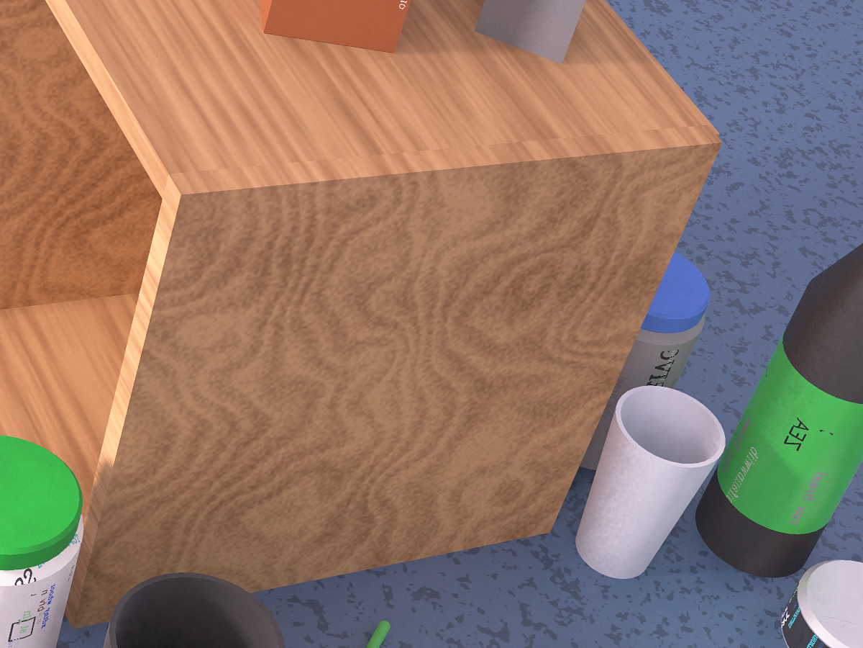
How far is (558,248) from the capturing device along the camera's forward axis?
1126mm

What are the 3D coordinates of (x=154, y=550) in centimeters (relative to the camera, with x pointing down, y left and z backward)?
(12.0, 14.7, -114.4)

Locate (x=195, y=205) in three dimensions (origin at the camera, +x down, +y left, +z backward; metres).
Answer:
(-0.054, 0.107, -0.981)

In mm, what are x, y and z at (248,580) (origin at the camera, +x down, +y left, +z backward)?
(143, 102, -1203)

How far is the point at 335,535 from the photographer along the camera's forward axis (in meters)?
1.212

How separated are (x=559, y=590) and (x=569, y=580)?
0.011 meters

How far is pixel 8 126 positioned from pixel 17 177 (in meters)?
0.039

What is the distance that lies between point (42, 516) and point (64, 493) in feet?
0.063

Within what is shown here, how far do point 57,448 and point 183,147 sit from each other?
0.297 m

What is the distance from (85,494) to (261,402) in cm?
16.6

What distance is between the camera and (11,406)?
1250 millimetres

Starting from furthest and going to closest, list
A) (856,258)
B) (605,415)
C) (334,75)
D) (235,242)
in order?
(605,415), (856,258), (334,75), (235,242)

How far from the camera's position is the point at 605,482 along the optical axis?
126.3 cm

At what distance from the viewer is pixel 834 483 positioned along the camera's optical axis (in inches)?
50.76

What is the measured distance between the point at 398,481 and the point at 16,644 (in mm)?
251

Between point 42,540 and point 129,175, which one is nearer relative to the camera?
point 42,540

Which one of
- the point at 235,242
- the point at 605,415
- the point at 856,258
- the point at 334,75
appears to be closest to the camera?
the point at 235,242

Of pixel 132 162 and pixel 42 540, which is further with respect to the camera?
pixel 132 162

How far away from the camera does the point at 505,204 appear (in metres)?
1.081

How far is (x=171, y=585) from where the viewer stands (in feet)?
3.459

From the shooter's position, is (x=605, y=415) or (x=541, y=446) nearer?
(x=541, y=446)

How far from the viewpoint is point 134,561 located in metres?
1.143

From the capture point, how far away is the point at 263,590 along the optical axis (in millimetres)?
1216
